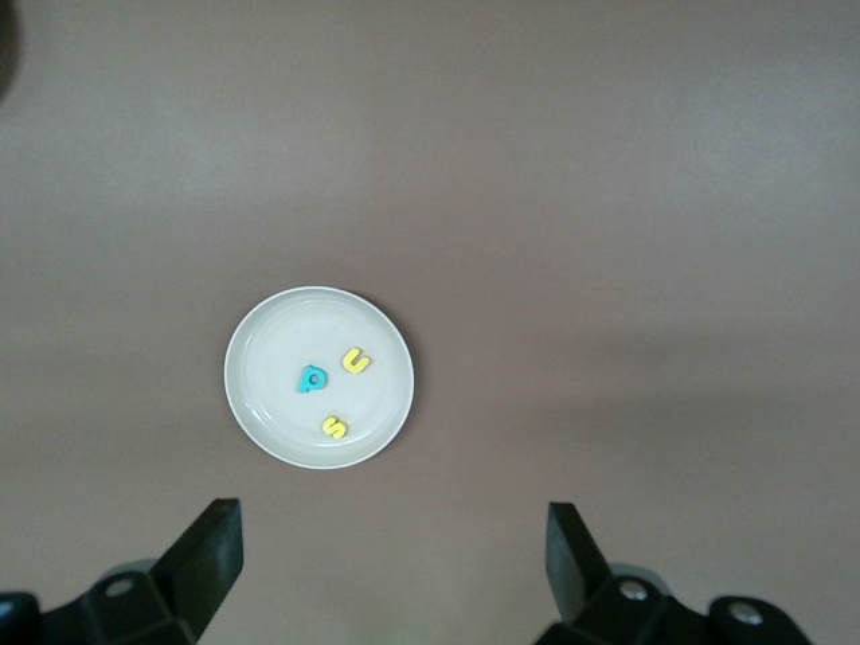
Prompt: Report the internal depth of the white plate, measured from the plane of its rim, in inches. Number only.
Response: 0.7

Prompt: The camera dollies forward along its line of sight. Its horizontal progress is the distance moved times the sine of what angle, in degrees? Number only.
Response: 11

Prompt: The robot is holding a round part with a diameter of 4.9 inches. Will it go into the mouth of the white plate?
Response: yes

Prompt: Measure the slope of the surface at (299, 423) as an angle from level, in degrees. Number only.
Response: 3

